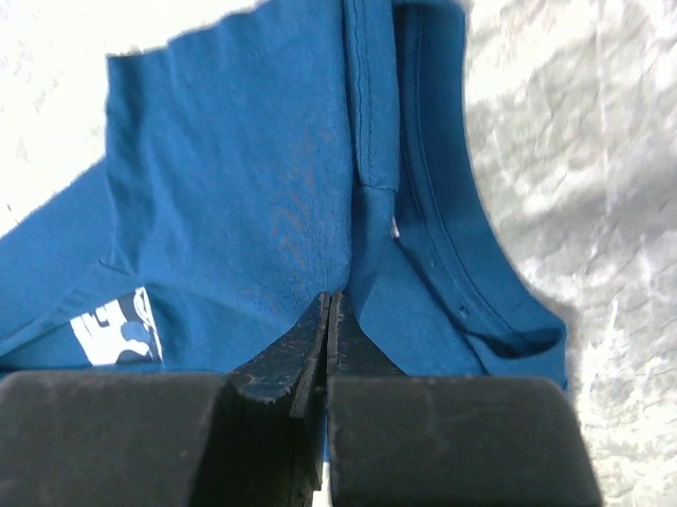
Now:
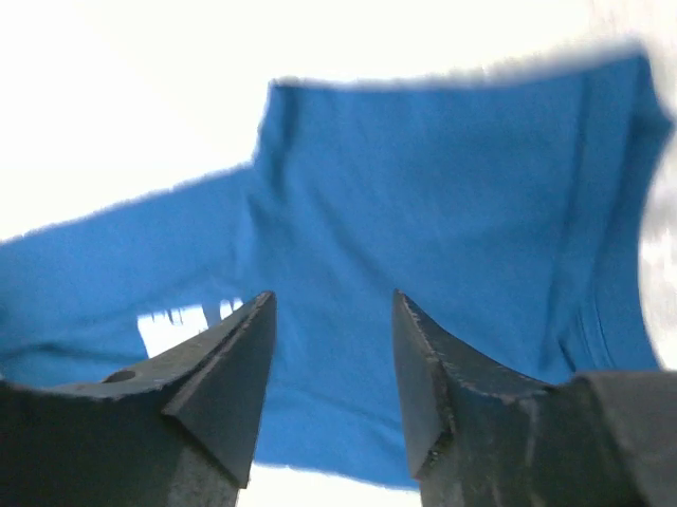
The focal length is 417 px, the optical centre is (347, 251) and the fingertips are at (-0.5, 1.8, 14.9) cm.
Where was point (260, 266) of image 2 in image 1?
[129, 247]
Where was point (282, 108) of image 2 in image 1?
[123, 80]
